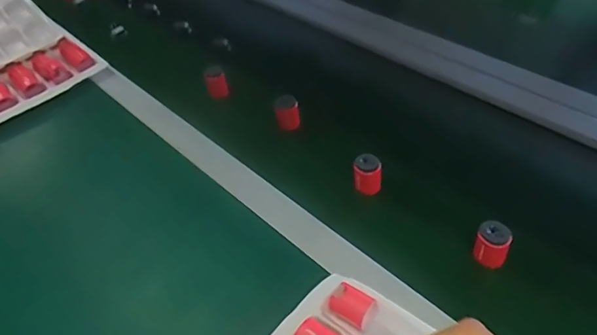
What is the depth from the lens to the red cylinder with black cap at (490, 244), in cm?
48.9
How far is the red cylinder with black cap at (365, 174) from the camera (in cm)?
58.0
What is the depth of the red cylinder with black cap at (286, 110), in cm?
66.0
